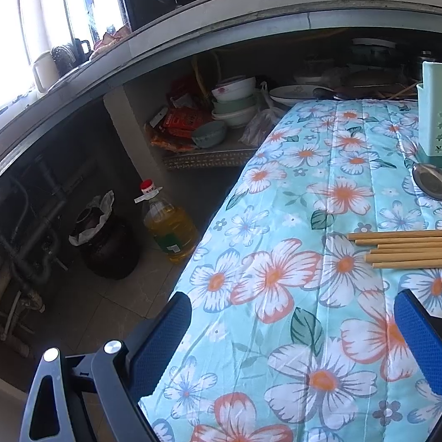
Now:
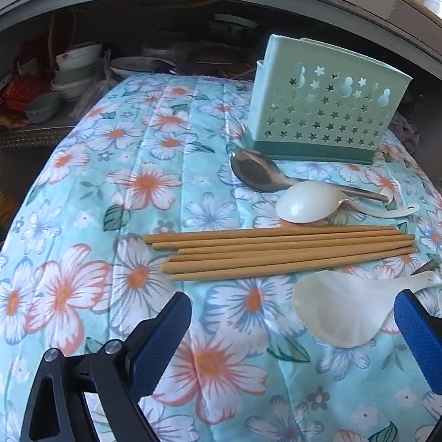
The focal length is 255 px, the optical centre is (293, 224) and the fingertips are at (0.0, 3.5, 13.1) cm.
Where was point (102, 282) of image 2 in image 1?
[313, 267]
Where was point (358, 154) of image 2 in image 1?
out of view
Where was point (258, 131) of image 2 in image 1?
[430, 148]
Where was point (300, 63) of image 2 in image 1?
out of view
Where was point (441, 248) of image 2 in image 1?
out of view
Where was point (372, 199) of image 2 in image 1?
out of view
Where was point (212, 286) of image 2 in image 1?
[405, 273]
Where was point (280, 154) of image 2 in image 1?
out of view
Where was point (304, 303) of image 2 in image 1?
out of view
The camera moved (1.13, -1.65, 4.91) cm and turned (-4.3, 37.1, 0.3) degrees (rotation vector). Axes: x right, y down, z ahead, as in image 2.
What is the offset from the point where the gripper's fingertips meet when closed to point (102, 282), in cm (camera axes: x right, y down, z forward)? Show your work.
Match in image 1: (313, 267)
Lens distortion: too large to triangulate
Estimated depth: about 12.6 cm
Right of the camera: about -12.3 cm
Down from the camera: about 3.8 cm
From the fingertips = (right, down, depth) - fingertips = (-12.3, 3.8, 12.6) - (0.0, 3.5, 13.1) = (-12.3, 0.3, -0.5) cm
Between the fingers? no
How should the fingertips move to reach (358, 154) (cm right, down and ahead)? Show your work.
Match in image 1: out of view, so can't triangulate
Estimated depth: about 33.8 cm
Right of the camera: about 9.0 cm
Down from the camera: about -9.7 cm
From the fingertips = (right, down, depth) - fingertips = (9.0, -9.7, 33.8) - (0.0, 3.5, 13.1) = (9.0, -13.2, 20.7) cm
Between the fingers? no
